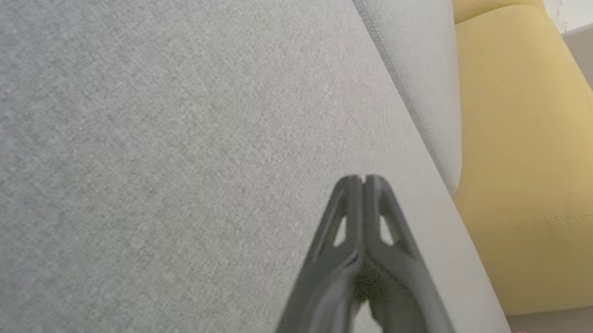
(1) which one closer to camera, the spot at 250,258 or the spot at 463,198?
Solution: The spot at 250,258, I think.
(2) Which is farther away in this picture, the spot at 551,88 or the spot at 33,148?
Solution: It's the spot at 551,88.
(3) Looking at this photo, what's the depth of the spot at 574,192 (centimetres)? Round it.
Solution: About 77 cm.
(4) nearer the camera? the spot at 537,57 or the spot at 113,92
Solution: That would be the spot at 113,92.
(5) What is the distance between the spot at 537,57 and the spot at 33,148, measured point to point (centimetres)? Round it.
Solution: About 133 cm.
